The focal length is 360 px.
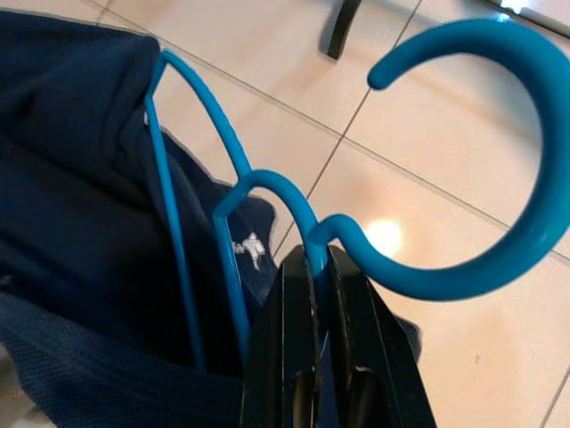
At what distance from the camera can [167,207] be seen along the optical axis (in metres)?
0.17

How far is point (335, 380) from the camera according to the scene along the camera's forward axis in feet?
0.24

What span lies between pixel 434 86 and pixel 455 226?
29.0 centimetres

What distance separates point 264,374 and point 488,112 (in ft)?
2.63

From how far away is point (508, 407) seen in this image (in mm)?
640

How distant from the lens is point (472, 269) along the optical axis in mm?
67

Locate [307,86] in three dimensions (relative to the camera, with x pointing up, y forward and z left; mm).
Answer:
(251, 744, -47)

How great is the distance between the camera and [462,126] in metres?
0.72

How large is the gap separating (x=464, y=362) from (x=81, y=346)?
2.337 feet

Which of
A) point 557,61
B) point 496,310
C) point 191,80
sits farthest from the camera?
point 496,310

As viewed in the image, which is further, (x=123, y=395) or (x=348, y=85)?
(x=348, y=85)

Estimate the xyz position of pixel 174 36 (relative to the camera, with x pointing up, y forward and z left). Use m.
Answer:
(0.374, 0.777, 0.243)

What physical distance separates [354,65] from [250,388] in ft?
2.52

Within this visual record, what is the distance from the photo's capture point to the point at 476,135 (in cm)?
71.3

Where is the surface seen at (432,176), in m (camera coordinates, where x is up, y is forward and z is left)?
(0.061, 0.709, -0.293)

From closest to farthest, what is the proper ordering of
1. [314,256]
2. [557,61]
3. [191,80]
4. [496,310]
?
[557,61], [314,256], [191,80], [496,310]

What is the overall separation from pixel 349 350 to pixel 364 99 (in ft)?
2.39

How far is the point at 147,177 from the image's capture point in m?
0.17

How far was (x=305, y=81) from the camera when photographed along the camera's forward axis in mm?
745

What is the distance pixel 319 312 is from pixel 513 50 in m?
0.07

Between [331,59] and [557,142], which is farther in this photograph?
[331,59]

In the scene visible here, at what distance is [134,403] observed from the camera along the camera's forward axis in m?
0.10

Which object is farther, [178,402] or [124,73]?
[124,73]
